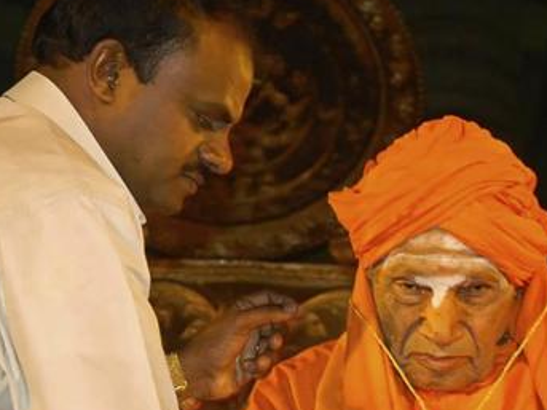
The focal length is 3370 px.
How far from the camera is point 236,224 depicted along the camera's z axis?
9606mm

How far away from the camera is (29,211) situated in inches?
155

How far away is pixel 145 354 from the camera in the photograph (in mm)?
3968

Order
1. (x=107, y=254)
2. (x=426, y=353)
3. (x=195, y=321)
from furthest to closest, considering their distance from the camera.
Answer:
1. (x=195, y=321)
2. (x=426, y=353)
3. (x=107, y=254)

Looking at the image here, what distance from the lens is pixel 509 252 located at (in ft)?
20.2

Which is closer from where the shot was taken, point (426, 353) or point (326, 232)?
point (426, 353)

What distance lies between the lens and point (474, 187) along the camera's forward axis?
6.16 metres

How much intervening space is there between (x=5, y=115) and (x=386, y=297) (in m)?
2.05

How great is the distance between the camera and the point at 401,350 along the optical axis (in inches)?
247

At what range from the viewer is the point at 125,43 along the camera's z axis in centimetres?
447

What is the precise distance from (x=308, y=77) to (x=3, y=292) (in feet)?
18.6

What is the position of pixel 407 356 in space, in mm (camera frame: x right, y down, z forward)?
(249, 282, 6275)

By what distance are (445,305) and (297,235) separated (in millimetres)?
3347

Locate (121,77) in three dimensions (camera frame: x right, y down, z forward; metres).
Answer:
(-0.20, -0.17, 4.47)

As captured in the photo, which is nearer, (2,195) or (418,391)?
(2,195)

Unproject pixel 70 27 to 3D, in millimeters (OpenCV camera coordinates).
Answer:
(-273, -239, 4543)

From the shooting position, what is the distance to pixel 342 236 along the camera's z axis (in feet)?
28.2

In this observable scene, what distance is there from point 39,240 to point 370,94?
5622 mm

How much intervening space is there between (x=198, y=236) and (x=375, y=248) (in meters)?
3.14

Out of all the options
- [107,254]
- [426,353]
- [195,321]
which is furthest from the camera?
[195,321]

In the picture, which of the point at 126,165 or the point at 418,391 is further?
the point at 418,391

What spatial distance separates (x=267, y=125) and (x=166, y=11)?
5.18 metres

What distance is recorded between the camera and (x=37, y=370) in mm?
3892
